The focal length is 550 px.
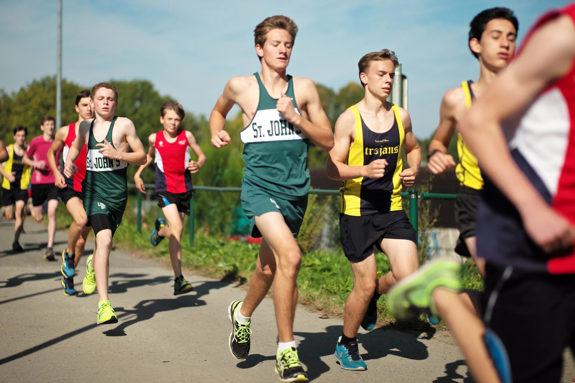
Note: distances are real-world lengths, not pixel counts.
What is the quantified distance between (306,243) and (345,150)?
17.2 ft

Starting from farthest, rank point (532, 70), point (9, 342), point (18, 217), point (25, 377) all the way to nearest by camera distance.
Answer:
1. point (18, 217)
2. point (9, 342)
3. point (25, 377)
4. point (532, 70)

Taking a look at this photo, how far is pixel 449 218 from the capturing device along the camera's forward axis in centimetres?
692

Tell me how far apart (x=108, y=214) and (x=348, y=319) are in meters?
2.80

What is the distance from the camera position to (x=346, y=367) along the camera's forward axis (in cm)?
406

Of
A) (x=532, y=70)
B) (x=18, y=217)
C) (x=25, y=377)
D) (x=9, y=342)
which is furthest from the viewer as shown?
(x=18, y=217)

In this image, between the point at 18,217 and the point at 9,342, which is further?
the point at 18,217

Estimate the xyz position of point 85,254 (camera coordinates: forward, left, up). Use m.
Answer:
(10.25, 3.72, -1.17)

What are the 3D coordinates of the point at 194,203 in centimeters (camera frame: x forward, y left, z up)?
(1343, 225, -29)

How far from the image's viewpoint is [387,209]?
428cm

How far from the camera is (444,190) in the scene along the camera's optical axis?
7.54m

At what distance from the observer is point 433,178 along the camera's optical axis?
23.9 feet

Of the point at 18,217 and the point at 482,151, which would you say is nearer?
the point at 482,151

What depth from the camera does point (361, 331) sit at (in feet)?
17.3

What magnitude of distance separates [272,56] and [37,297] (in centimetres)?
450

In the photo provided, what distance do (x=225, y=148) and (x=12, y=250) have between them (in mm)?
5872

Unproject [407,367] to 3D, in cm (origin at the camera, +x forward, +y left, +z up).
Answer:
(412, -89, -131)

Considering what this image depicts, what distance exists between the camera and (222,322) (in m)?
5.53

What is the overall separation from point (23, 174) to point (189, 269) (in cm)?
489

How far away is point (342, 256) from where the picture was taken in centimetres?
827

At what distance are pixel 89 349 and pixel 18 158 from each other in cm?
808

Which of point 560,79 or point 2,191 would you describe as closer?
point 560,79

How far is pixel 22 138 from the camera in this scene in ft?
37.2
